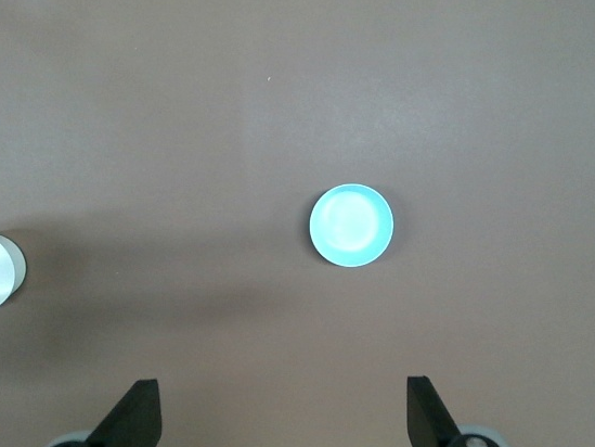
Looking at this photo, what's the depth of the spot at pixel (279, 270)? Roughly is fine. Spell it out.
Sixty-five centimetres
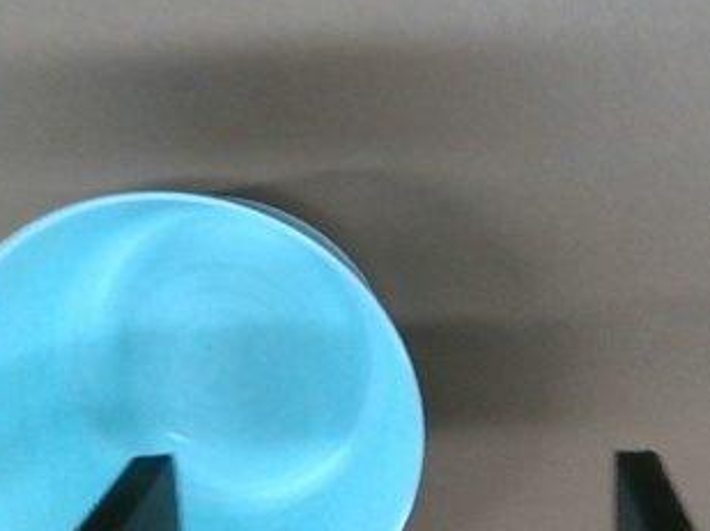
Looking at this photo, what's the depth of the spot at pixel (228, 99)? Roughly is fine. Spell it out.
Twenty-four centimetres
